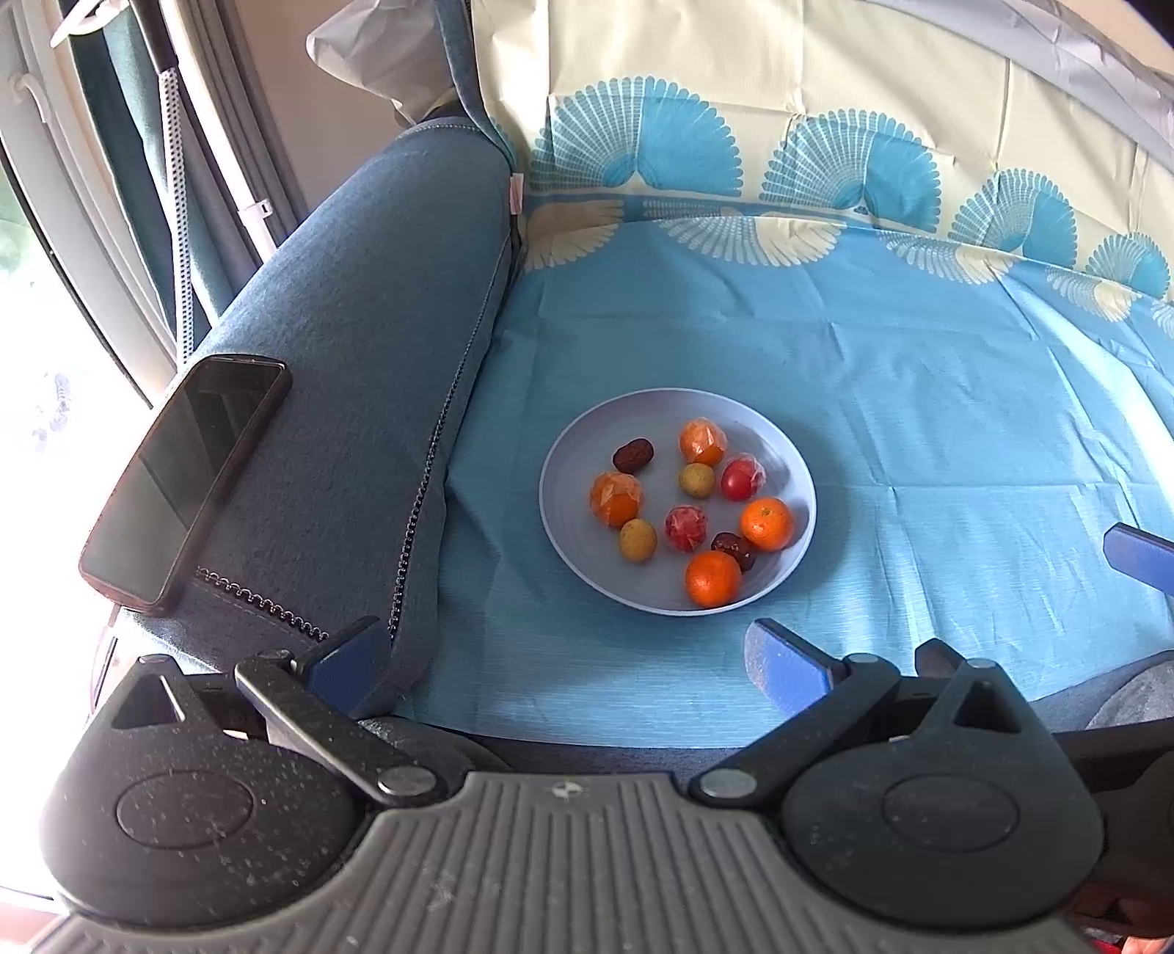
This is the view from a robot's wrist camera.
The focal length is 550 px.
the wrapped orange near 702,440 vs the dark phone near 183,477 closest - The dark phone.
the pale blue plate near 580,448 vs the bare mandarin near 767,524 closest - The bare mandarin.
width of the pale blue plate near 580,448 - 8 inches.
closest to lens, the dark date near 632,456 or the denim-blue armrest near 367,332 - The denim-blue armrest.
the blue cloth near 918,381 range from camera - 18 inches.
